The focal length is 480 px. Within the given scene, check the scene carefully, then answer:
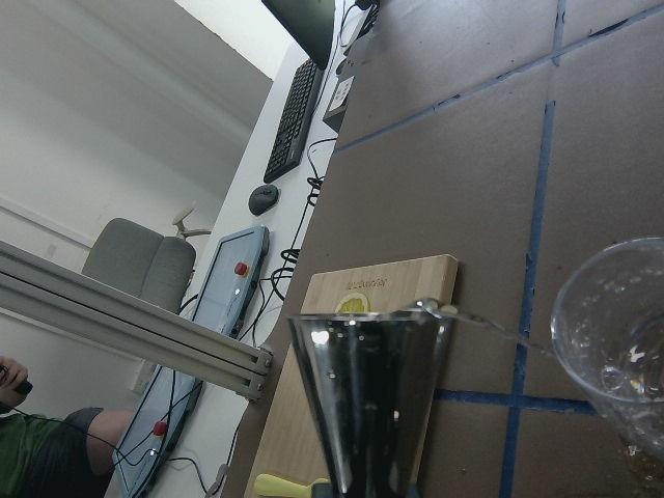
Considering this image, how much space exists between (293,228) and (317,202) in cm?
25.3

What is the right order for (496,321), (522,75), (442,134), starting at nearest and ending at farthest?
(496,321) → (522,75) → (442,134)

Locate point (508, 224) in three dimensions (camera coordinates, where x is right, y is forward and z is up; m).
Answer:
(0.177, 0.484, 0.027)

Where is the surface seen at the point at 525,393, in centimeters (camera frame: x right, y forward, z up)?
(15.7, 39.2, -11.6)

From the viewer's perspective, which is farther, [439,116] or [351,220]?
[351,220]

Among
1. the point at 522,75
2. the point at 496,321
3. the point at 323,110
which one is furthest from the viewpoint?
the point at 323,110

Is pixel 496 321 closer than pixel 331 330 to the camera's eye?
No

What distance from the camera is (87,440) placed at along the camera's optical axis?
1348mm

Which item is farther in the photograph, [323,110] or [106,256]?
[106,256]

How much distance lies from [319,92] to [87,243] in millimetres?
1625

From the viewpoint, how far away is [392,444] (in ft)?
0.380

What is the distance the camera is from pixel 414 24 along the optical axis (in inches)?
33.36

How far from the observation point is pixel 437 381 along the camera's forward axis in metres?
0.462

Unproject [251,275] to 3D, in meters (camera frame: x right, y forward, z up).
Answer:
(-0.176, 1.048, -0.052)

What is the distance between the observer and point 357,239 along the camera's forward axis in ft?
2.207

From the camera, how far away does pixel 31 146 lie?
2281 millimetres

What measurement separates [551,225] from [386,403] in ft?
1.268

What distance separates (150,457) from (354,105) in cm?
81.6

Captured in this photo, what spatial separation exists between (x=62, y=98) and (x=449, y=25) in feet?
7.498

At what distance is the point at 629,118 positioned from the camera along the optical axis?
0.436 meters

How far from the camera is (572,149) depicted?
0.468m

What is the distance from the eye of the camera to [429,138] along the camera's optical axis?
0.654m

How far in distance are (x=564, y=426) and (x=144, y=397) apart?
1044 mm
